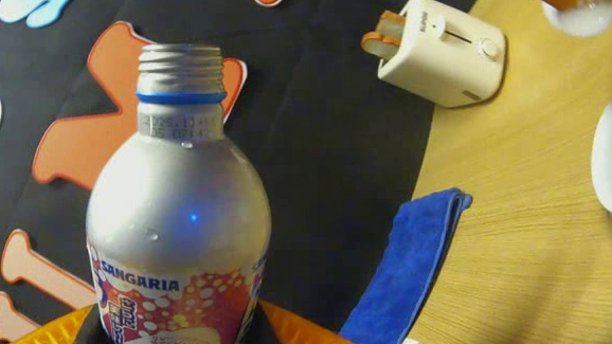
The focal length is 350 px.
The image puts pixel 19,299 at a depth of 16.6 inches.
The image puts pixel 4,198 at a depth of 17.3 inches.
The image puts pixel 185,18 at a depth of 22.2 inches.
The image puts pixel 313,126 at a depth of 22.7 inches.
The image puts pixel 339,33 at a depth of 22.6 inches.
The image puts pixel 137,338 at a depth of 3.6 inches.
